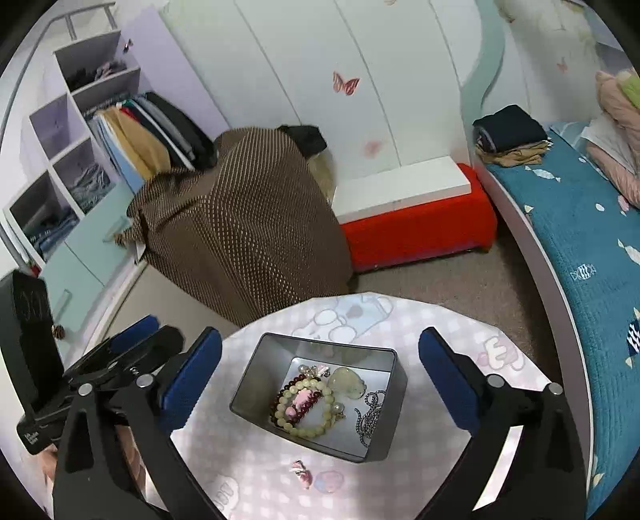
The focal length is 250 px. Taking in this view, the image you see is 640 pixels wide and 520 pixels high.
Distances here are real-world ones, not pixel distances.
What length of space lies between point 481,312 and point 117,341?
1.109 metres

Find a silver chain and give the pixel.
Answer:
[370,416]

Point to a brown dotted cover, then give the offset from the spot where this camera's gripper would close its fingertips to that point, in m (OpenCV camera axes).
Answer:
[240, 224], offset (-0.199, -0.127, 0.466)

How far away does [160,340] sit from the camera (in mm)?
116

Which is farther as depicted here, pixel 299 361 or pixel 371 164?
pixel 371 164

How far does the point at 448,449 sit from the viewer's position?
147 mm

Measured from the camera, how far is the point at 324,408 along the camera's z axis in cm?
22.5

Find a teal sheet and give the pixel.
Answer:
[580, 224]

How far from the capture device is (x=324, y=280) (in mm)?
900

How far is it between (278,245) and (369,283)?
665 mm

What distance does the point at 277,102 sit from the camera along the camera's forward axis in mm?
1001

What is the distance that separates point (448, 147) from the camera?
101.7 centimetres

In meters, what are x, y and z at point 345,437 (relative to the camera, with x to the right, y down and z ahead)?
(0.026, 0.174, 0.197)

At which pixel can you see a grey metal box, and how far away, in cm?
[256,372], 23.4 cm

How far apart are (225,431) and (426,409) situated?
24.6cm

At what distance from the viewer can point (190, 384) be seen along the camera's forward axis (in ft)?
0.241

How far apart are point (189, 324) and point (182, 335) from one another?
89.0 centimetres

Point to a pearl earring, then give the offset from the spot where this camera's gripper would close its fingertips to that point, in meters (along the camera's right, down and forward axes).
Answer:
(310,370), offset (-0.011, 0.089, 0.135)

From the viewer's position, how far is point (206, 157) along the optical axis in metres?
1.041

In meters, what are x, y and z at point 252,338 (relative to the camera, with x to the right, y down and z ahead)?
(-0.100, 0.116, 0.347)

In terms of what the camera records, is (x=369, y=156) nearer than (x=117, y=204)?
No

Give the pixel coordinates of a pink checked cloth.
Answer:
(460,348)

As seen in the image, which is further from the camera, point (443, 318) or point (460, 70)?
point (460, 70)
